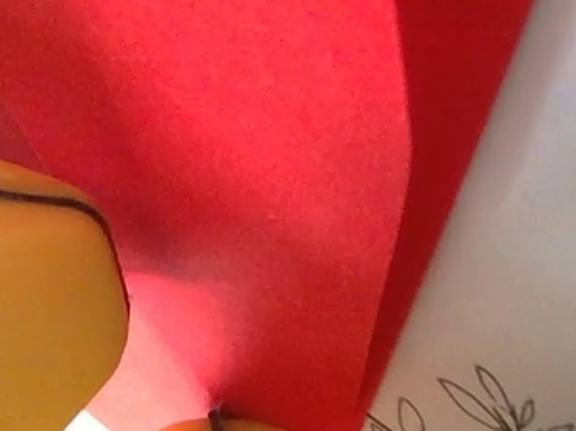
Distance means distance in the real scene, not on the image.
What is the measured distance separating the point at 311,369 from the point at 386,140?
0.028 m

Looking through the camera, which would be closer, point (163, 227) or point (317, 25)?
point (317, 25)

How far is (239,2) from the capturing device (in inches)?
2.44

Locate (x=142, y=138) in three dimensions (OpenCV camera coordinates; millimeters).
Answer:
(-15, -8, 75)

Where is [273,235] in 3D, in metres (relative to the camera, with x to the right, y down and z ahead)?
(-0.001, 0.002, 0.072)

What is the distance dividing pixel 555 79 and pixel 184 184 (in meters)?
0.037

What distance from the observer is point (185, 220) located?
0.255ft

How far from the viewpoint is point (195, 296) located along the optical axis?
83mm

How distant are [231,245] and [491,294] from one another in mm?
26

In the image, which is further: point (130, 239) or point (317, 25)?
point (130, 239)

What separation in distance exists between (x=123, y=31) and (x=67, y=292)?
2.5 cm

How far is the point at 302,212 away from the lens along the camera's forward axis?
69 mm

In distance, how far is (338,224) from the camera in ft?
0.222

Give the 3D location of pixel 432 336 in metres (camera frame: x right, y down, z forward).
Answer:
(0.013, 0.011, 0.069)

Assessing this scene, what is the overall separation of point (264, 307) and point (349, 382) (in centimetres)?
1.1

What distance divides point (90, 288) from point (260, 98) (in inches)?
0.90

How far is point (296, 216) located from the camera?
0.070m

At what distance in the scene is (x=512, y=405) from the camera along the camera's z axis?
68 mm

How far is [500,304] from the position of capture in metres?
0.064

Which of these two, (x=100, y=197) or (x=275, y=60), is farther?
(x=100, y=197)

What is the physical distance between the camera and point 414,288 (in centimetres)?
6.8
